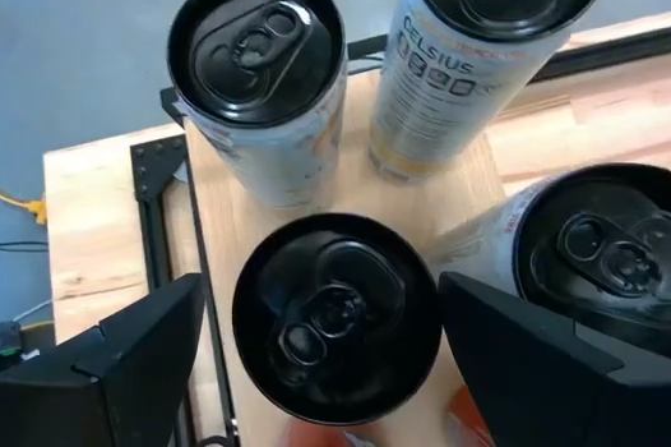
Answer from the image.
(1) How far above or below the gripper's pointing line is the black-topped can at (337, 312) in the wrist camera image in meters? Number only. Positive means down.
Solution: 0.003
(2) How far do the fingertips need to slide left or right to match up with the black-topped can at (337, 312) in meters? Number only. Count right as positive.
Solution: 0.003
